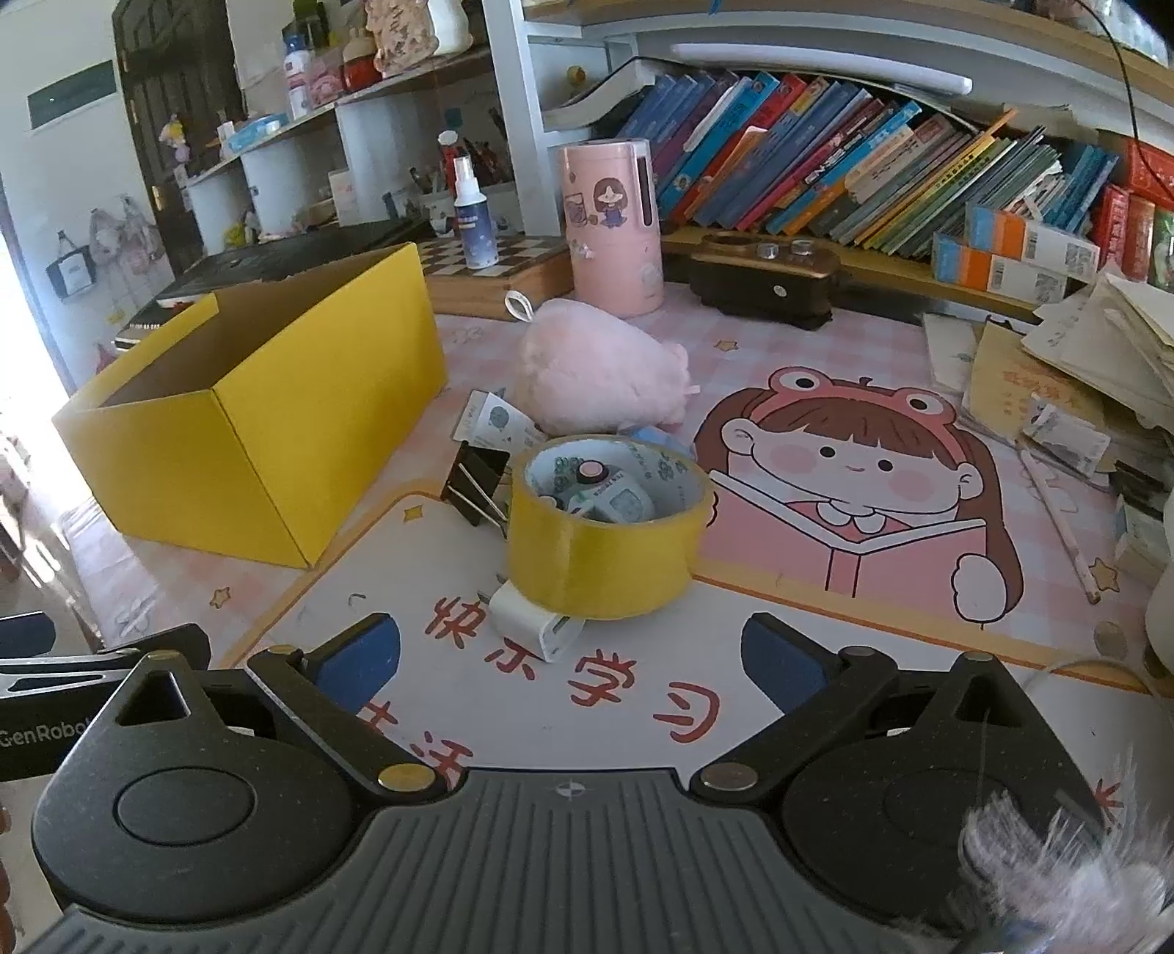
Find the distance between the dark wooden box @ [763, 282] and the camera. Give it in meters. 0.426m
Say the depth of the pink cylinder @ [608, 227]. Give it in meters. 0.429m
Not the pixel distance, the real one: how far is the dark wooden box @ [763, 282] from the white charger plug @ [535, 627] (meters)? 0.364m
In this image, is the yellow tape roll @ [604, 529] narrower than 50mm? no
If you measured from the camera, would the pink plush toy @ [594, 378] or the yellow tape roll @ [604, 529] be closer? the yellow tape roll
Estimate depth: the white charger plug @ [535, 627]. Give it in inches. 8.2in
